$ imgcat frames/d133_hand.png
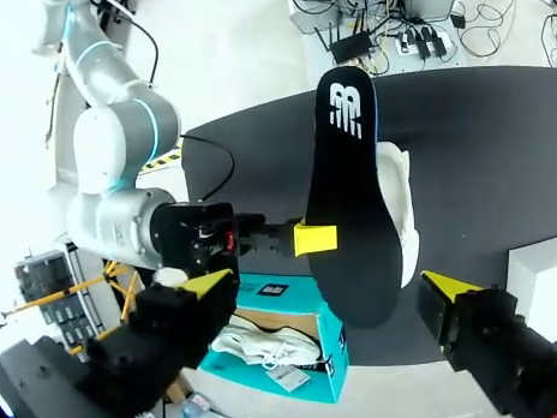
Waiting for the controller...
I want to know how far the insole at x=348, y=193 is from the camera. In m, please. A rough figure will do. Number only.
0.21

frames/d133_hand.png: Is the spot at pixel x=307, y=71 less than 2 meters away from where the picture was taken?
Yes

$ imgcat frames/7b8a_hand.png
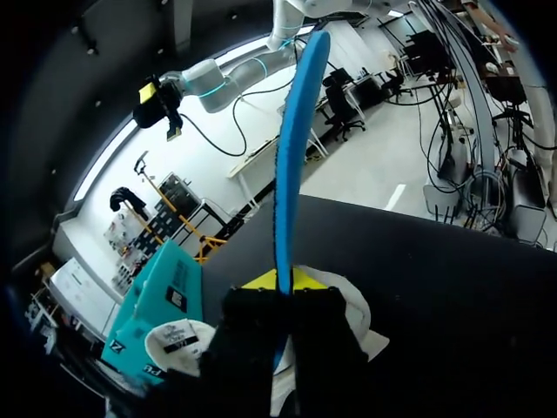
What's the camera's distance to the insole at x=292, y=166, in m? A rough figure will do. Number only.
0.08

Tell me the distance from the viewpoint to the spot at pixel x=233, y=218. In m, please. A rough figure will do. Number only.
3.09

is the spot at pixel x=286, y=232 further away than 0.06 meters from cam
Yes

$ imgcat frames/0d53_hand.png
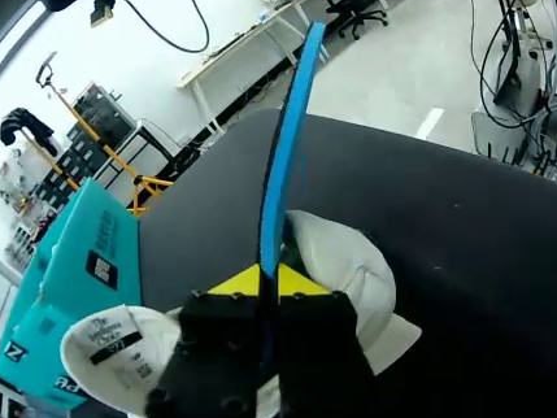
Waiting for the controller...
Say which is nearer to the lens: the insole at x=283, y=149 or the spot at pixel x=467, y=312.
insole at x=283, y=149

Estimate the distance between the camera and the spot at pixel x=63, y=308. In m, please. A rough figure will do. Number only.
0.22

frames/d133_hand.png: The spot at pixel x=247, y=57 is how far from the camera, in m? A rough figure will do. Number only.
1.38

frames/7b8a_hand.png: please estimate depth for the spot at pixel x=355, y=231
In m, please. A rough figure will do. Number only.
0.28

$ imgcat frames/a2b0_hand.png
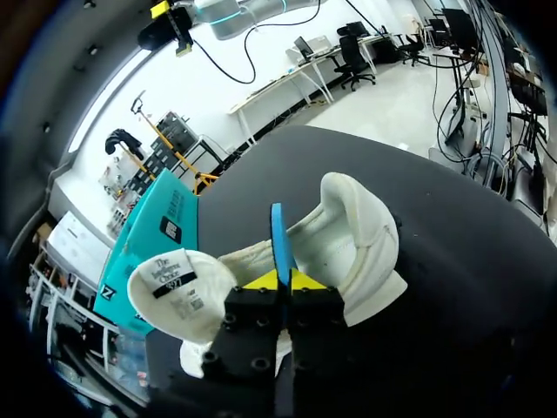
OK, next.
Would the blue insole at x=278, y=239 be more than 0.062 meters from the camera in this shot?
Yes

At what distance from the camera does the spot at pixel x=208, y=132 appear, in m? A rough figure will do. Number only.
2.61

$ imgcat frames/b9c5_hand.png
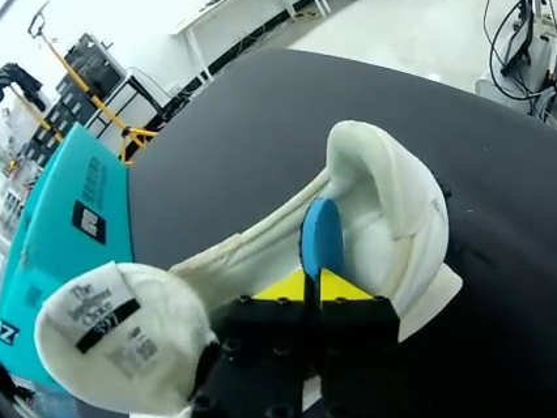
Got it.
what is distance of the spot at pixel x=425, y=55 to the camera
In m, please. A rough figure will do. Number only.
1.34

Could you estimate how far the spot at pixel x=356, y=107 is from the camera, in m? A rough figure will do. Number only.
0.27

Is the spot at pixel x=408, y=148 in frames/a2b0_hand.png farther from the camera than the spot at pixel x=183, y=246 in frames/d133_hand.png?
Yes

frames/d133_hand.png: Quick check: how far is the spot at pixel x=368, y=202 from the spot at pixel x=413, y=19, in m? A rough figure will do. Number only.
1.18

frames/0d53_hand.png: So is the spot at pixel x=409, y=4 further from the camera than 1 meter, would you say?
Yes

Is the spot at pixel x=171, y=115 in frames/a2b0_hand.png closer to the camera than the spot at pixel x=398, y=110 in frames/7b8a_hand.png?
Yes

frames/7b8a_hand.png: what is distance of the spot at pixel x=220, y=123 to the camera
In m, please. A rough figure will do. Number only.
2.76

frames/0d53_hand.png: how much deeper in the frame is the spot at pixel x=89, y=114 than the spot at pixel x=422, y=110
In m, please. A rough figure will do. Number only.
0.63

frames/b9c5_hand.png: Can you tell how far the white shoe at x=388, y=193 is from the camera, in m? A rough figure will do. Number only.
0.11

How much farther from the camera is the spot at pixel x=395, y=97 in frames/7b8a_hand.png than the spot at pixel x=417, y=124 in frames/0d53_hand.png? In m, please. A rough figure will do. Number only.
1.59

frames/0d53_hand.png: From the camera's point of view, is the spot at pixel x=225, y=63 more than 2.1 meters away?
Yes

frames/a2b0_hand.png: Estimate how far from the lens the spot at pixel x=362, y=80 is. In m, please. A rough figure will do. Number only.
2.60

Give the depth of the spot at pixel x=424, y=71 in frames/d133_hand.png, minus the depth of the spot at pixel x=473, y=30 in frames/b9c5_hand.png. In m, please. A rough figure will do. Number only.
-0.82

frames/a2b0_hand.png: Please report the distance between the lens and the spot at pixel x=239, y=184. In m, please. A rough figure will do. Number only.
0.46

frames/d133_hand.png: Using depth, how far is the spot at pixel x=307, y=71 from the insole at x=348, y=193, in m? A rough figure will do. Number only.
1.16

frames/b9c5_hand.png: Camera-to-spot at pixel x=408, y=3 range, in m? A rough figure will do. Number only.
1.75

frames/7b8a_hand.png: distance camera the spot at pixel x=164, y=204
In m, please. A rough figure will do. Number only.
2.29

